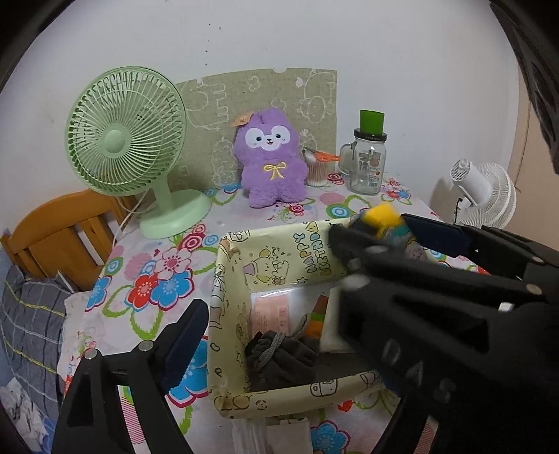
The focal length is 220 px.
What distance separates point (234, 420) from the camera in millimetres? 143 mm.
What's the depth to point (289, 395) in millimetres? 95 mm.
Please tell me whether point (394, 277) or point (278, 170) is farther from the camera. Point (278, 170).
point (302, 72) vs point (183, 164), which is further away Point (183, 164).
Less than 200 mm between the lens and point (360, 139)? Write 1 for yes and 0 for no. 0
